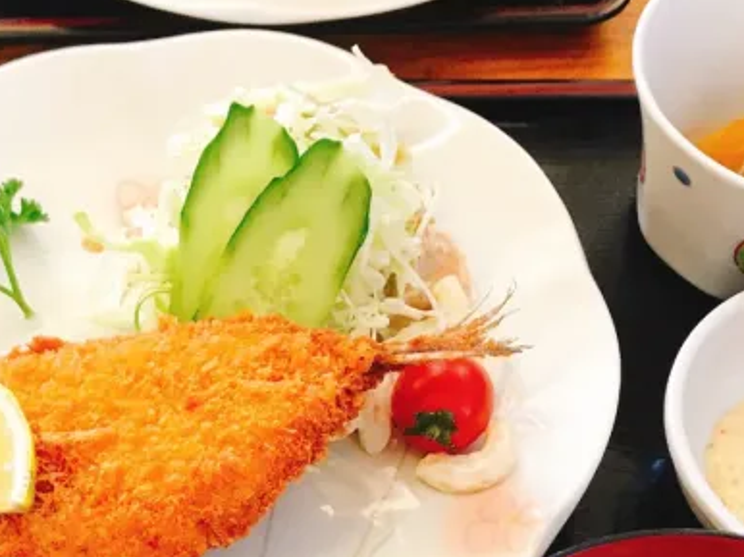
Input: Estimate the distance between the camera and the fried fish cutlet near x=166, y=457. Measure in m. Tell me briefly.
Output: 0.378 metres from the camera.
